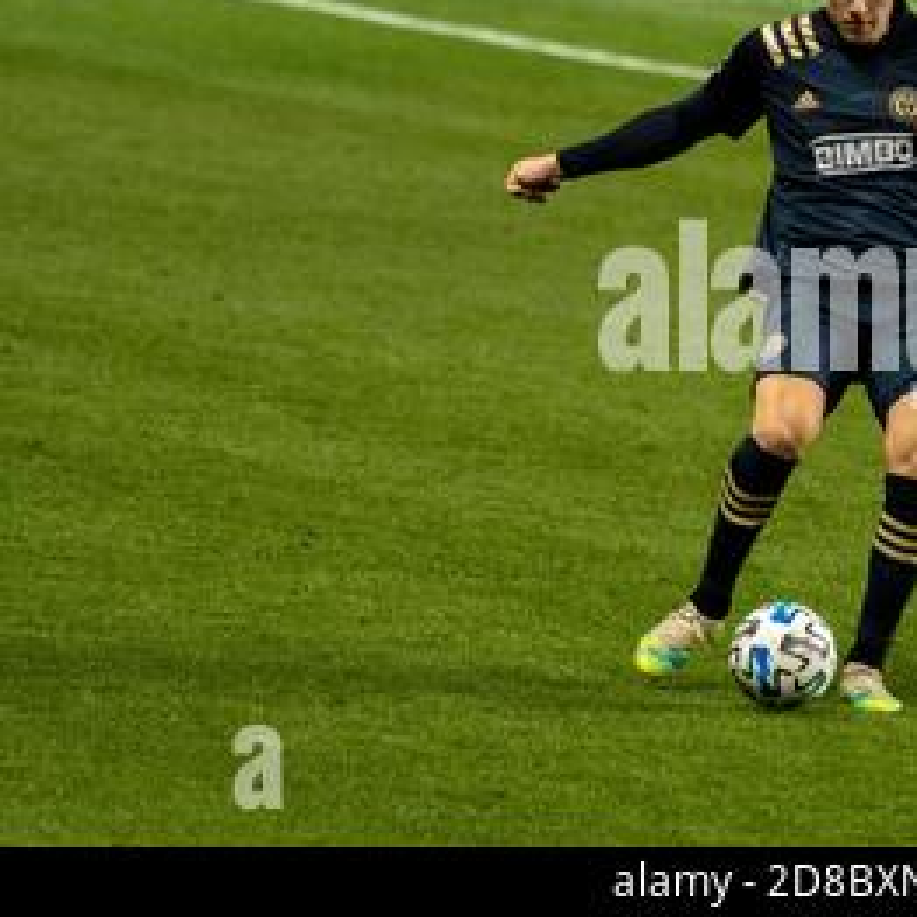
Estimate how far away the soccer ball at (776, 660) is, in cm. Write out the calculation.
Endpoints: (727, 654), (838, 653)
Real size ≈ 31.2 cm
Size in the image = √((838 − 727)² + (654 − 653)²) = 111 px
Focal length ≈ 4040 px
Depth = focal length × real size / size in the image = 4040 × 31.2 / 111 = 1135.6 cm
